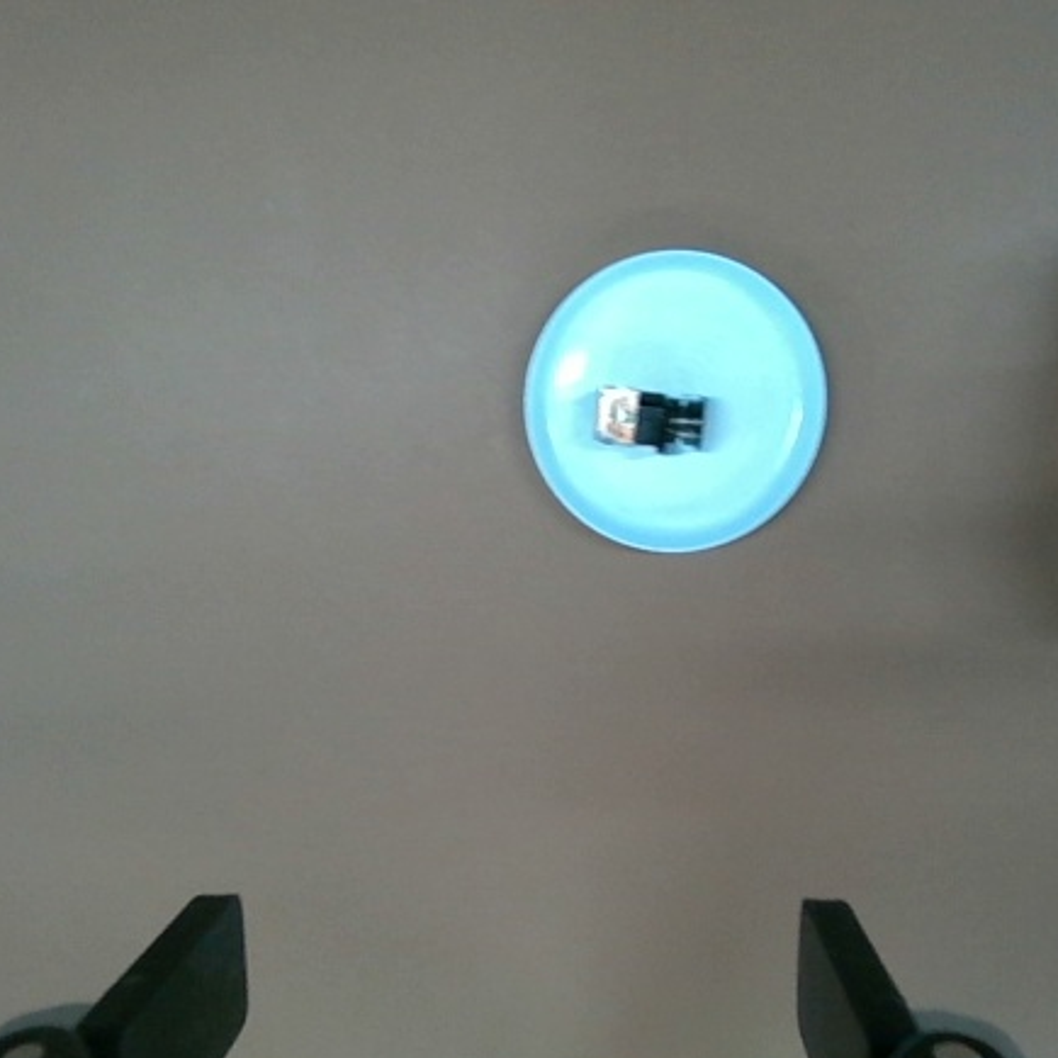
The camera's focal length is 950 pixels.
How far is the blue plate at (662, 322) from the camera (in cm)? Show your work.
Physical span: about 18.5 cm
Edges: (677, 251), (677, 550)
Apparent span = 550 - 251 = 299 px
Distance = focal length * physical span / apparent span = 950 * 18.5 / 299 = 58.8 cm
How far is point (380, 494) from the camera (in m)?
0.636
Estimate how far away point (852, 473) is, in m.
0.606
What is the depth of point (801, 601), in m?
0.624
